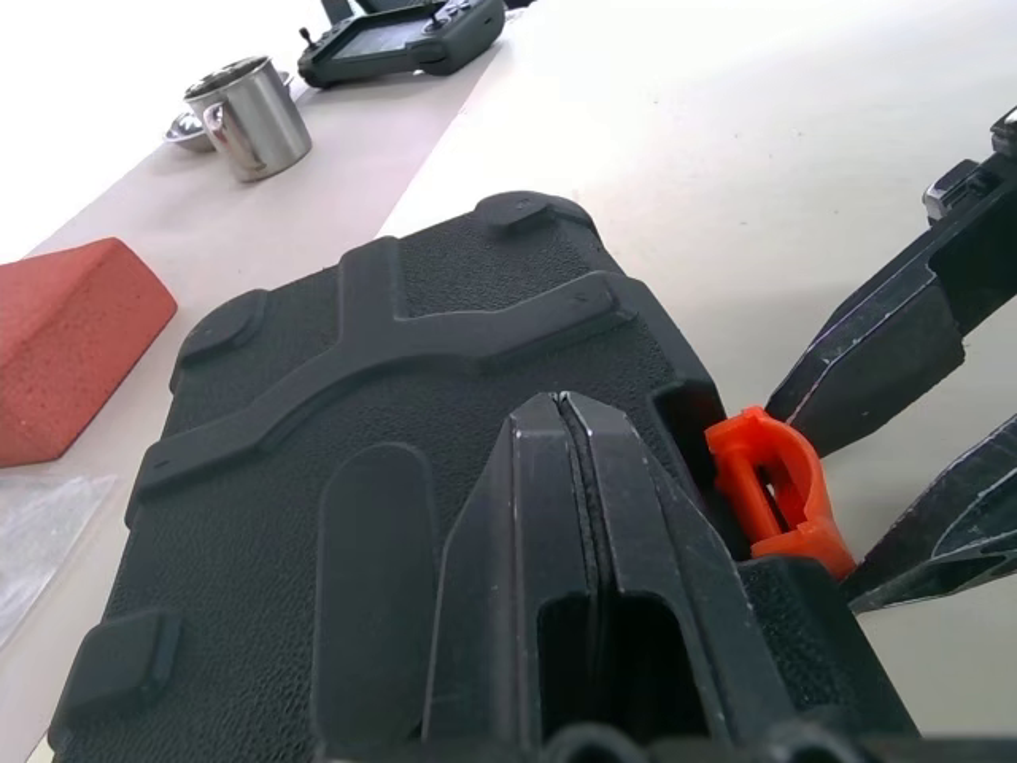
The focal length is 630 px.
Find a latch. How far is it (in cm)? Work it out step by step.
Location: (766, 485)
Edge pixels: (739, 520), (823, 479)
Size in pixels = √((823 − 739)² + (520 − 479)²) = 93 px
True size ≈ 1.5 cm
Depth = focal length × true size ÷ size in pixels = 630 × 1.5 ÷ 93 = 10.2 cm
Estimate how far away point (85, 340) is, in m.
0.315
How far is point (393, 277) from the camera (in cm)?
18.5
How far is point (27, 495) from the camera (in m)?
0.298
